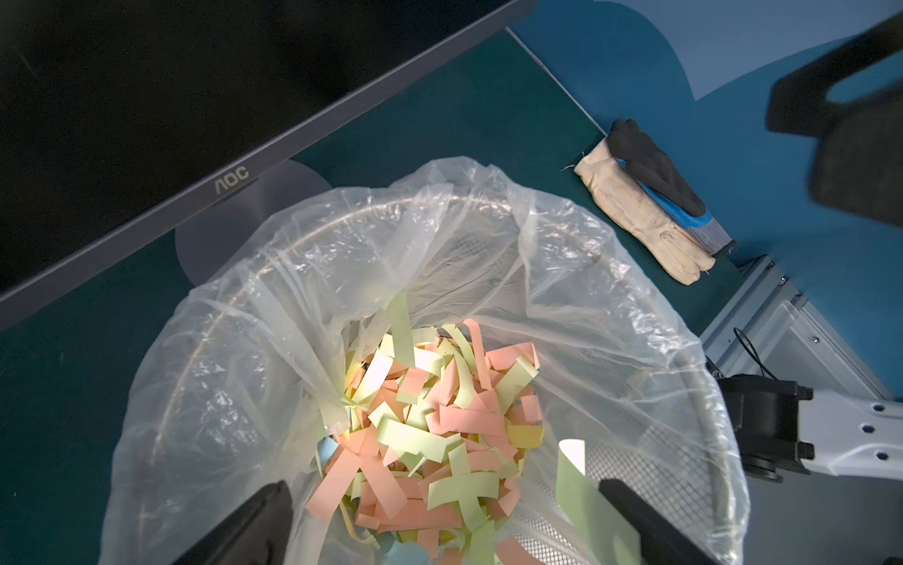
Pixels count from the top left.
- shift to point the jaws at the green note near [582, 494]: right by 43 millimeters and down by 5 millimeters
